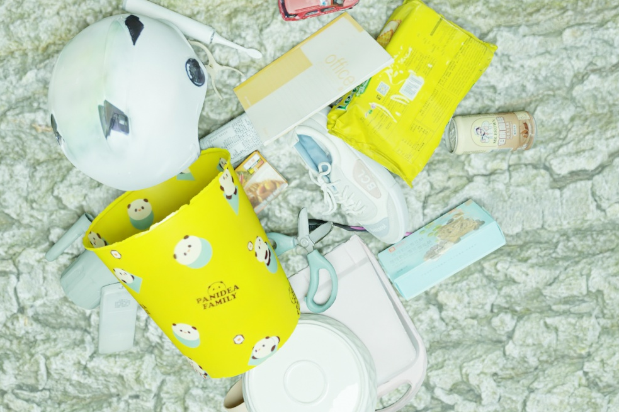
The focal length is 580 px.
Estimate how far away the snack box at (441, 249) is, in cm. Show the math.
Edge pixels: (389, 279), (492, 218)
Real size ≈ 18.3 cm
Size in the image = √((492 − 389)² + (279 − 218)²) = 120 px
Distance from the camera = focal length × real size ÷ size in the image = 580 × 18.3 ÷ 120 = 88.5 cm
